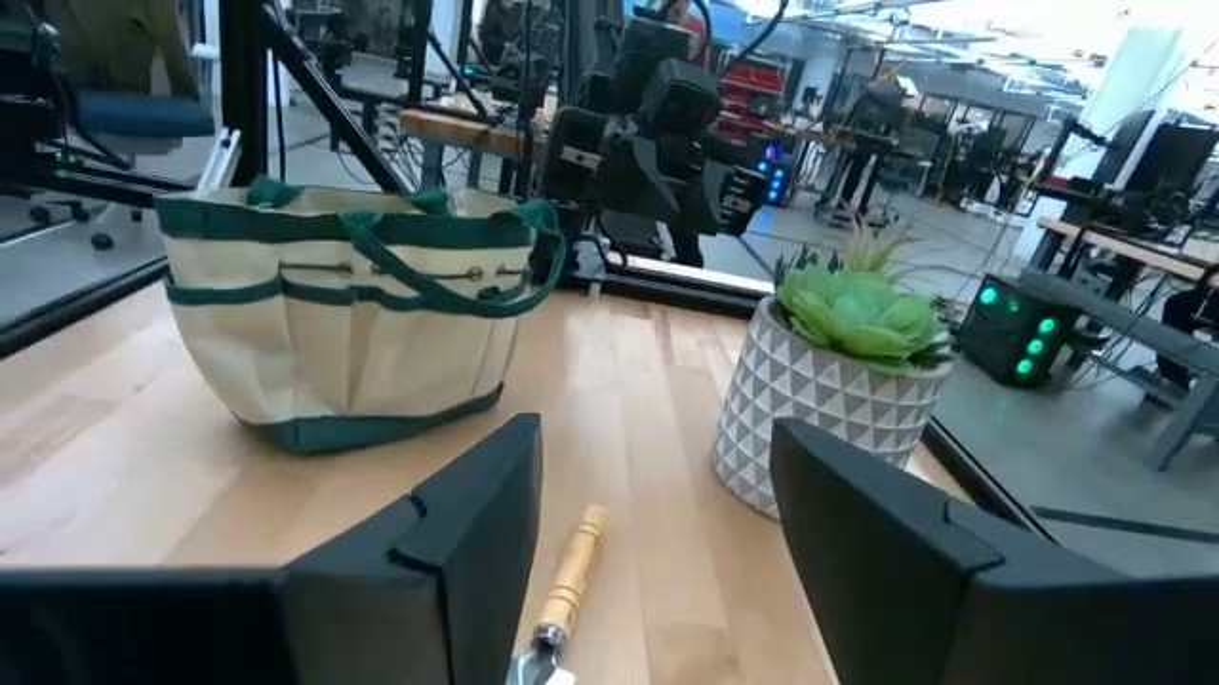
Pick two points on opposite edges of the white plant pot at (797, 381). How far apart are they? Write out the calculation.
Real size ≈ 12.2 cm
Opposite edges: (729, 391), (907, 458)
Size in the image = √((907 − 729)² + (458 − 391)²) = 190 px
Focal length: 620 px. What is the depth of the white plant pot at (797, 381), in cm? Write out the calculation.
Depth = focal length × real size / size in the image = 620 × 12.2 / 190 = 39.8 cm
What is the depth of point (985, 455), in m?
2.508
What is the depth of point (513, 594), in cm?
8.6
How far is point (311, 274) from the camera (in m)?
0.344
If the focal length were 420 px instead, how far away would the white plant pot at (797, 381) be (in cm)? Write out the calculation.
Depth = focal length × real size / size in the image = 420 × 12.2 / 190 = 27.0 cm
